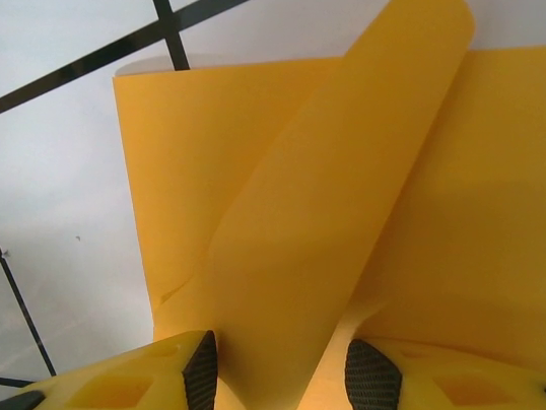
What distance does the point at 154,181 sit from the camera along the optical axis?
3.73 inches

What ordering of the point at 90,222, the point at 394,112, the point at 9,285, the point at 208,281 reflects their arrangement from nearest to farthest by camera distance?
the point at 394,112 < the point at 208,281 < the point at 90,222 < the point at 9,285

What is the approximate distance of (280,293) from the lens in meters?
0.08

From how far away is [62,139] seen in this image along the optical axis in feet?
0.34

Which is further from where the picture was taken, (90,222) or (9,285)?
(9,285)

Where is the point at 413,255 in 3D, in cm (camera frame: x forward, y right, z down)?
(7.3, 2.6, 0.9)

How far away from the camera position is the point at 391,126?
2.50 inches

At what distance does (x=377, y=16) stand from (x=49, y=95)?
0.08m

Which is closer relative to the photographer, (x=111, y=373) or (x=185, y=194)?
(x=111, y=373)

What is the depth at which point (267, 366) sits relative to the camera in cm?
8.6

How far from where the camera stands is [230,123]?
3.19 inches

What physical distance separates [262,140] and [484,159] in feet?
0.13

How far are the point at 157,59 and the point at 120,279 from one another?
0.06m

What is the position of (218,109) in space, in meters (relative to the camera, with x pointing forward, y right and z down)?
(0.081, -0.011, -0.019)

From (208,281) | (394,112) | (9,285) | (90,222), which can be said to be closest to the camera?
(394,112)

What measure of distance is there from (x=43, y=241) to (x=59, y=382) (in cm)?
6.7

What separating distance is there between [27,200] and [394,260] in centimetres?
10.5

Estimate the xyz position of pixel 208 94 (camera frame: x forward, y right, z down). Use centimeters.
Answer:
(8.1, -1.3, -2.2)

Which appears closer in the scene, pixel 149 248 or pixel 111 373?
pixel 111 373

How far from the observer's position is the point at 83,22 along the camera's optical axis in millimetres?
89

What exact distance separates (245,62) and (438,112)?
0.119 ft

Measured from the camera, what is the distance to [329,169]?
68 millimetres

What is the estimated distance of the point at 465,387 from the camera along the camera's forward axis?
7.0 centimetres
